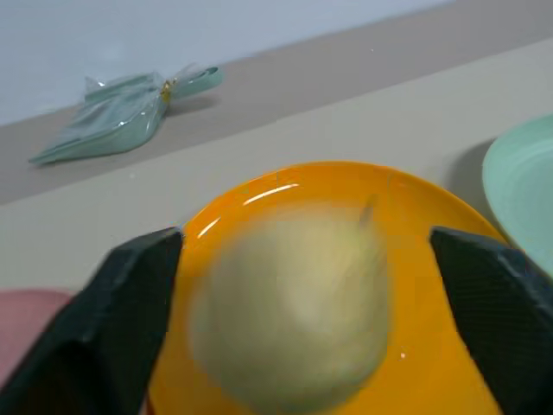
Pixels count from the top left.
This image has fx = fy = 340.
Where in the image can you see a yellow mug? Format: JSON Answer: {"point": null}
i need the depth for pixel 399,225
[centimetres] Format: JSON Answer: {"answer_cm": 21.4}
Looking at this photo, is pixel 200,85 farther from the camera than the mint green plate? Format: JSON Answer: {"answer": true}
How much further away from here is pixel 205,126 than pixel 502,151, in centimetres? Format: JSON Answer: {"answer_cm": 11.8}
